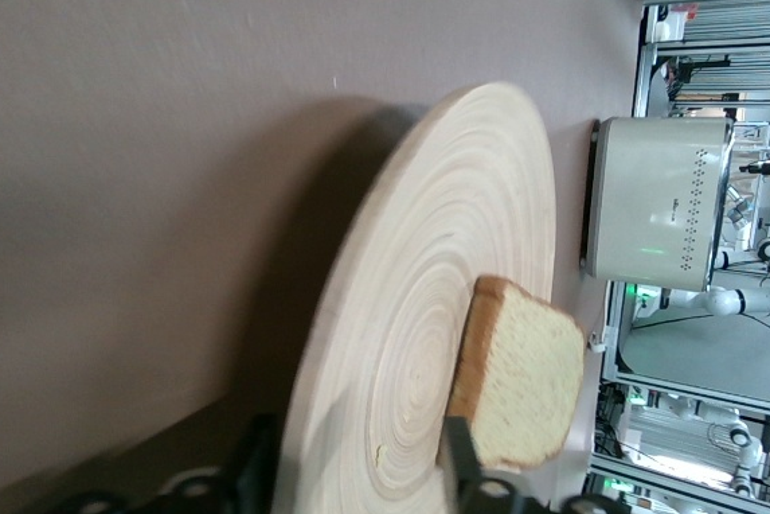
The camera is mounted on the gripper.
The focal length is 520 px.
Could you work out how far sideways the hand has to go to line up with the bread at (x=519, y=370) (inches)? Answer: Right: 3.4 inches
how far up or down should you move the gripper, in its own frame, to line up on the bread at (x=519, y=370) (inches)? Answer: Down: 1.1 inches
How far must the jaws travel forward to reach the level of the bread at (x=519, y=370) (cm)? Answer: About 15.1 centimeters
